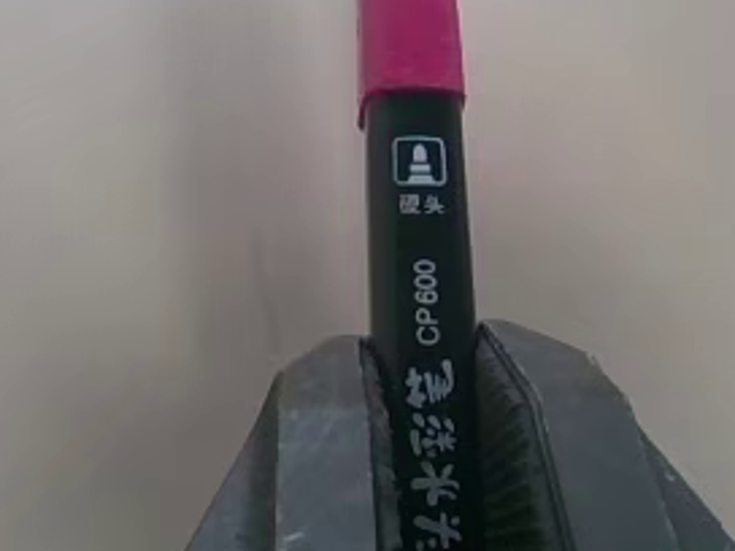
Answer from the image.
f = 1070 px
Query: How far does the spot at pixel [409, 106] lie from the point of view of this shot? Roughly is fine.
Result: 10 centimeters
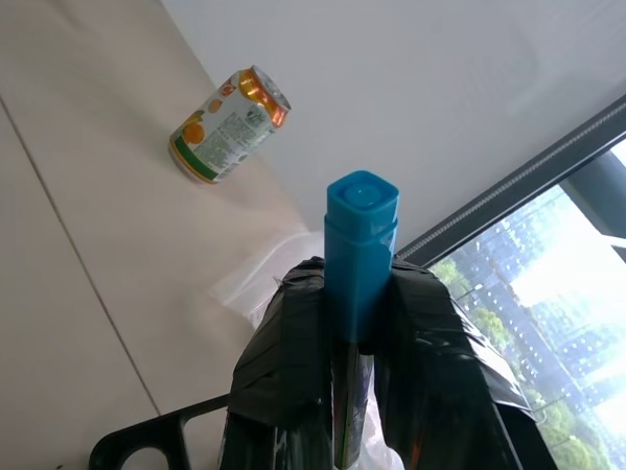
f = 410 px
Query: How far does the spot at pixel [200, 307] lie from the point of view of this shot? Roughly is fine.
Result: 27 centimeters
